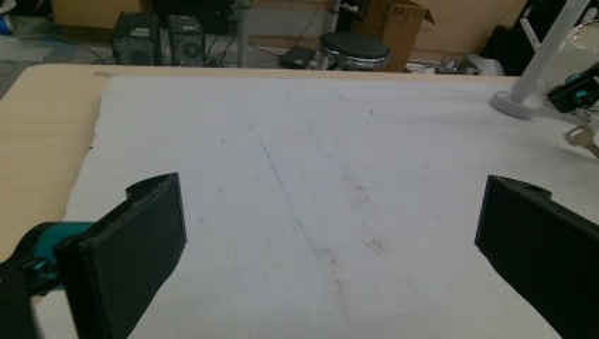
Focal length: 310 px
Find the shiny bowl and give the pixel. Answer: This image doesn't seem to have a shiny bowl in it.
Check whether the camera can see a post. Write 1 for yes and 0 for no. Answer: 1
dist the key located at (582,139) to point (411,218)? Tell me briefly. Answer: Straight line: 29.8 centimetres.
